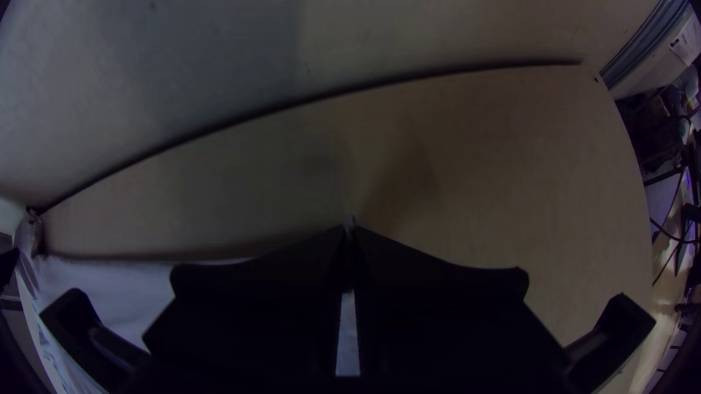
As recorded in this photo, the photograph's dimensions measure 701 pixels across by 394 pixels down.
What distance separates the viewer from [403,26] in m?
0.120

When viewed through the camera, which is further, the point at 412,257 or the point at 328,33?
the point at 328,33

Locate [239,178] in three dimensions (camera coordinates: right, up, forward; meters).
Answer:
(-0.062, -0.007, 0.133)

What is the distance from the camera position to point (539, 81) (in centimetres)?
14.9

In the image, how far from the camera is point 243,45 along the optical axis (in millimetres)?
108

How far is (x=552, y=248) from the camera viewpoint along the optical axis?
0.371 ft

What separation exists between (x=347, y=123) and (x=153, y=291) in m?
0.160

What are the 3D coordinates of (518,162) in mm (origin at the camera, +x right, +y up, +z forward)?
(105, 2, 130)

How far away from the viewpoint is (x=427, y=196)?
127 mm

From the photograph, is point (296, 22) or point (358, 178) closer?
point (296, 22)

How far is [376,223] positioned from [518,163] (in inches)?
3.77

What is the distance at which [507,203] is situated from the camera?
4.87 inches

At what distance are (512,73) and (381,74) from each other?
104mm

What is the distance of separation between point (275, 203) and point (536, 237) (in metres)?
0.154

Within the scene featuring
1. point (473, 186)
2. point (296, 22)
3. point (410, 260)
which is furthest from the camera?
point (473, 186)

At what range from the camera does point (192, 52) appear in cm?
9.9

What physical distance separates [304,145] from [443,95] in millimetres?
90

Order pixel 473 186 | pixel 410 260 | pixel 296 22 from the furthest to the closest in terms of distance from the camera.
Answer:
1. pixel 473 186
2. pixel 296 22
3. pixel 410 260

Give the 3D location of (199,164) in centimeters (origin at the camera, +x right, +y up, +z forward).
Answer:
(-9.3, 0.1, 13.6)

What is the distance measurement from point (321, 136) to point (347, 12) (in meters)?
0.069

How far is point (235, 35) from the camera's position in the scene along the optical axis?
0.100 meters

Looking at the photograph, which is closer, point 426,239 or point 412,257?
point 412,257

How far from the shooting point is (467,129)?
0.138 metres
